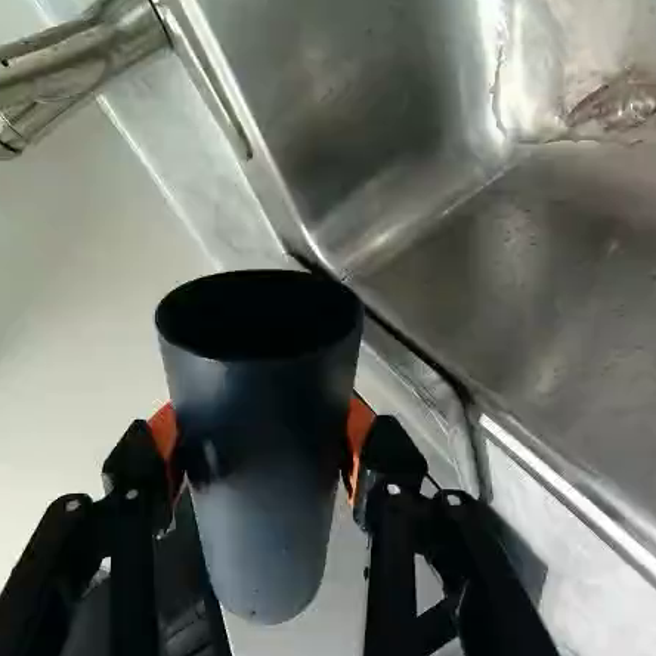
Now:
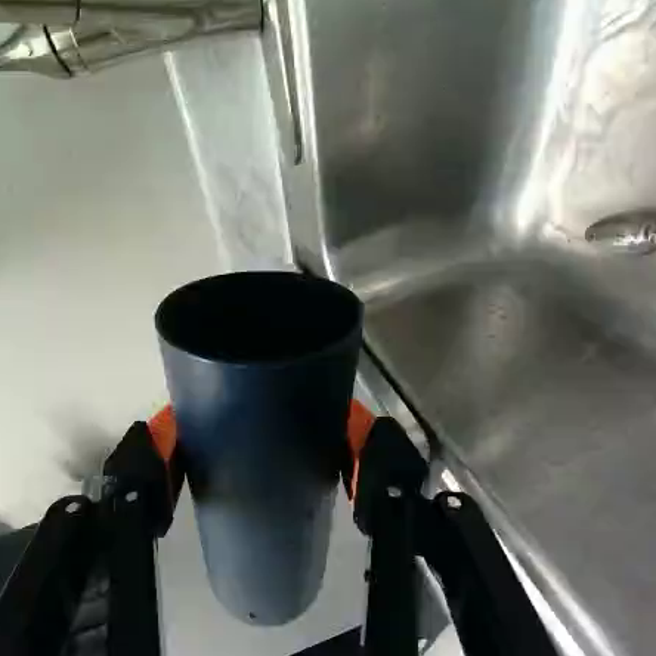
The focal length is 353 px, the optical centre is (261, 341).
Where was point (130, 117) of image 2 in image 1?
[90, 169]
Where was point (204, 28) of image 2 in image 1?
[116, 66]
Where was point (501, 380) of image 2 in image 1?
[521, 307]
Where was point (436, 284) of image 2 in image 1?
[430, 228]
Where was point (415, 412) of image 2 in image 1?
[436, 366]
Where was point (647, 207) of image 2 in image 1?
[625, 75]
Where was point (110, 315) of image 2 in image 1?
[133, 355]
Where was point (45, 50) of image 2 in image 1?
out of view
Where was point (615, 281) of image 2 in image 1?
[620, 163]
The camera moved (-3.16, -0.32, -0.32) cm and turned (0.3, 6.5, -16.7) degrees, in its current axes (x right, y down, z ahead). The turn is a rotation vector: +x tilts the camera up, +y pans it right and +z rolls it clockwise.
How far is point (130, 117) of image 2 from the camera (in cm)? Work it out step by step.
Match in image 1: (90, 169)
Lens distortion: small
With the camera's turn undone = (90, 169) rotated by (-0.3, -6.5, 16.7) degrees = (100, 112)
Parallax in x = 100 - 130 = -30 px
Pixels from centre = 100 - 261 = -161 px
Depth = (focal length * move right - pixels from centre * move ahead) / parallax = (353 * (-3.16) - (-161) * (-0.32)) / (-30) = (-1115.48 - 51.52) / (-30) = -1167 / (-30) = 38.9 cm
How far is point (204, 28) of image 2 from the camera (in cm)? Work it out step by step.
Match in image 1: (116, 66)
Lens distortion: small
With the camera's turn undone = (116, 66) rotated by (-0.3, -6.5, 16.7) degrees = (159, 21)
Parallax in x = 159 - 204 = -45 px
Pixels from centre = 159 - 261 = -102 px
Depth = (focal length * move right - pixels from centre * move ahead) / parallax = (353 * (-3.16) - (-102) * (-0.32)) / (-45) = (-1115.48 - 32.64) / (-45) = -1148.12 / (-45) = 25.5 cm
